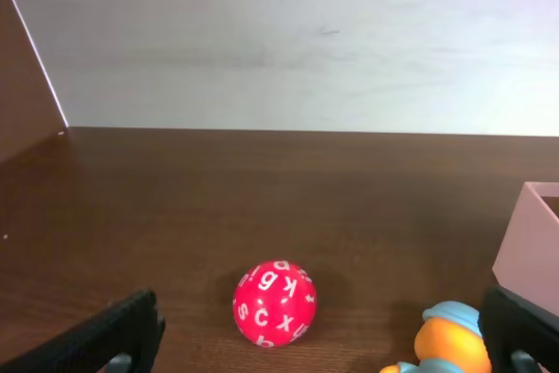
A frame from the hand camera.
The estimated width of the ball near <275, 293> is 6cm.
